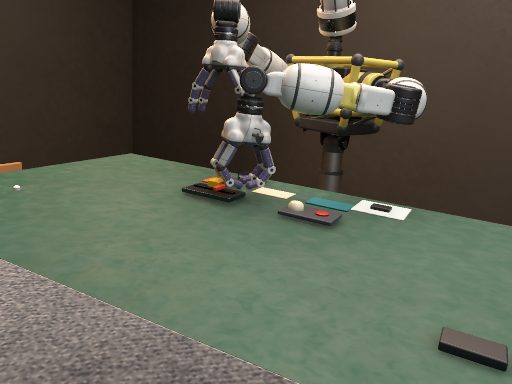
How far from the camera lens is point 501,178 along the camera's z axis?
303.8 centimetres

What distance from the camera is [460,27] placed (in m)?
2.986

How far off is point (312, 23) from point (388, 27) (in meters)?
0.613

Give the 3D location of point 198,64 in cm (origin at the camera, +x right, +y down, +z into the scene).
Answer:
(-54.6, -121.1, 407.9)

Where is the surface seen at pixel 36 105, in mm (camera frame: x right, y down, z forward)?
(-1851, -729, 3620)

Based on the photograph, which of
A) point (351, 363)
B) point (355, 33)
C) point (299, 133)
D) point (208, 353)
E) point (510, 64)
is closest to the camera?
point (208, 353)

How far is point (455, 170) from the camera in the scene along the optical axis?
3.172 m

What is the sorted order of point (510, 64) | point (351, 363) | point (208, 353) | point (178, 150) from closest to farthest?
point (208, 353) → point (351, 363) → point (510, 64) → point (178, 150)

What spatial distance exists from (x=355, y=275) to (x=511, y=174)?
2.674m

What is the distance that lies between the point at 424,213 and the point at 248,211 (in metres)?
0.564

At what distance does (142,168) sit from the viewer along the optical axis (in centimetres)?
168.9

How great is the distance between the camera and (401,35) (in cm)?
317.7

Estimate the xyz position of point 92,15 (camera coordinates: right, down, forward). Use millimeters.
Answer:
(-1500, -1619, 3939)

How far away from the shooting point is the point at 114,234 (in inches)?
39.06

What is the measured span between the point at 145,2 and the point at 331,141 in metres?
3.037

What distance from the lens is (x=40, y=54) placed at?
11.708ft

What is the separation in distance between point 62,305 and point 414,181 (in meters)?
3.264

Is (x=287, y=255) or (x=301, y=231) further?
(x=301, y=231)

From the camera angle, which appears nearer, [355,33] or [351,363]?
[351,363]

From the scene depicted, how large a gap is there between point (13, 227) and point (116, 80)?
11.959 ft

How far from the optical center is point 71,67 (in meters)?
3.847

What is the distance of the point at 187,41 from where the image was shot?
4090mm
